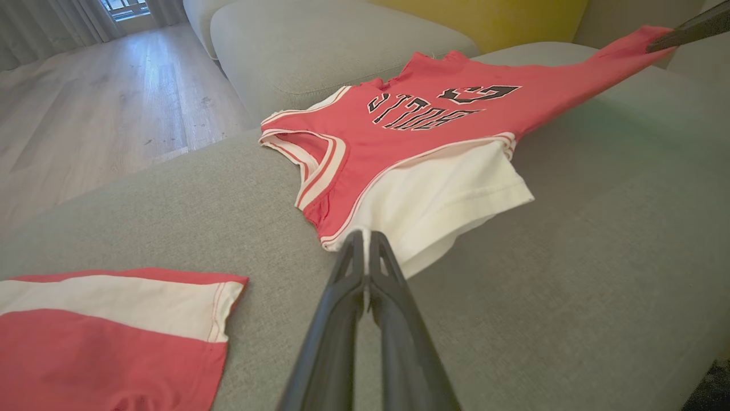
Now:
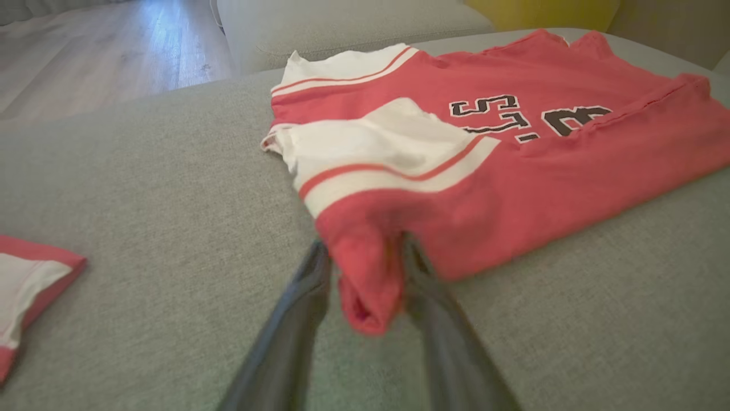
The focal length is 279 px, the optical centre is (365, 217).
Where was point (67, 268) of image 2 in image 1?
[241, 285]
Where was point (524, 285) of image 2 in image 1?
[541, 259]
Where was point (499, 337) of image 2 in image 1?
[531, 292]
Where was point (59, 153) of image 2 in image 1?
[170, 203]
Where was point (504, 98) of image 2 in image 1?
moved
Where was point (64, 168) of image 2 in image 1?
[184, 215]
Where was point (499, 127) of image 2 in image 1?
moved
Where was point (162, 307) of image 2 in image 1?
[315, 301]
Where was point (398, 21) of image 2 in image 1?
[395, 52]
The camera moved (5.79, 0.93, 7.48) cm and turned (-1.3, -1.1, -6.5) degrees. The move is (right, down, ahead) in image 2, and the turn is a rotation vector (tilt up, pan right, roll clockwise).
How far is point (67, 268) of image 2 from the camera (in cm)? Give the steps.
Same point in image 1: (241, 285)
Lens distortion: too large to triangulate
Estimated depth ~ 13.3 cm
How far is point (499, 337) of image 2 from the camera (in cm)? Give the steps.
Same point in image 1: (531, 292)
Lens distortion: small
With the camera's turn undone = (531, 292) rotated by (1.3, 1.1, 6.5) degrees = (528, 305)
Disparity in y = 305 - 337 = -32 px
Pixels from centre = 305 - 217 = 88 px
Depth = (focal length * move down - pixels from centre * move ahead) / disparity = (279 * 0.93 - 88 * 7.48) / (-32) = (259.47 - 658.24) / (-32) = -398.77 / (-32) = 12.5 cm
